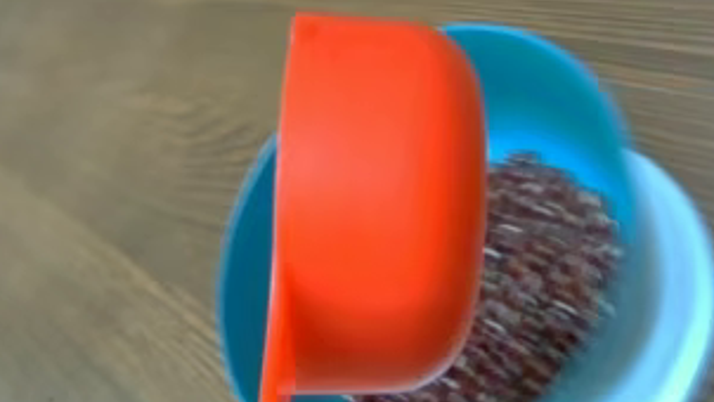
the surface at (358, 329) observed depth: 105 millimeters
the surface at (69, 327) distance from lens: 546 millimeters
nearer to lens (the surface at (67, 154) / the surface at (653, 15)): the surface at (653, 15)
